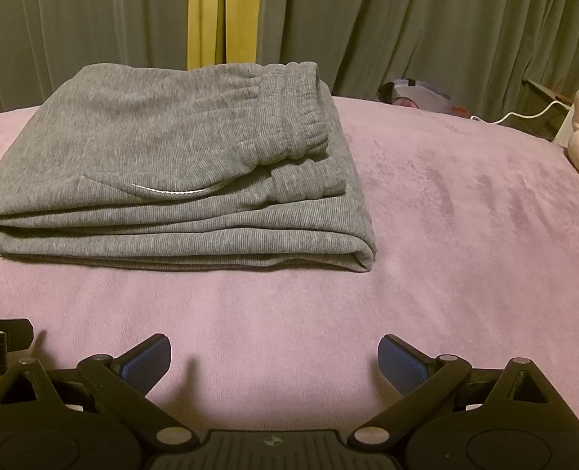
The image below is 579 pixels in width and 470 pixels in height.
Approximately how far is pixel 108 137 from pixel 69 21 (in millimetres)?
1087

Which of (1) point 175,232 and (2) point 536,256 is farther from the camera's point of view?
(2) point 536,256

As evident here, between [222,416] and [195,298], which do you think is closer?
[222,416]

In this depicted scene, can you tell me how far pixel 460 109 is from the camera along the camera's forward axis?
1.15 metres

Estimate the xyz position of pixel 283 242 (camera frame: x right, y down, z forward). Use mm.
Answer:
(-3, 4, 178)

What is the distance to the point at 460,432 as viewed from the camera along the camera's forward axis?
0.169 ft

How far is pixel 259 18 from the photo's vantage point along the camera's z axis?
0.92 meters

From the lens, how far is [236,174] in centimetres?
18.1

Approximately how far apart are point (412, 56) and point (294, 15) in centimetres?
47.8

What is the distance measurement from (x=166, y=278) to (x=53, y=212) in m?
0.08

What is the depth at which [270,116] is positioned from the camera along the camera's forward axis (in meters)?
0.20

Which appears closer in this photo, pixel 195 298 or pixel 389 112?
pixel 195 298

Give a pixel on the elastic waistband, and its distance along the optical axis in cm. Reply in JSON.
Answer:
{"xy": [292, 125], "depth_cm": 19.2}

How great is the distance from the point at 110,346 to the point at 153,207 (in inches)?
2.97

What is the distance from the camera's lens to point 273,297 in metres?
0.17

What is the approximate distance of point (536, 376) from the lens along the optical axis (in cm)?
6.7

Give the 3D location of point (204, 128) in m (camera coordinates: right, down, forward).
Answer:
(-0.055, -0.070, 0.206)

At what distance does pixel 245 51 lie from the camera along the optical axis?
39.65 inches
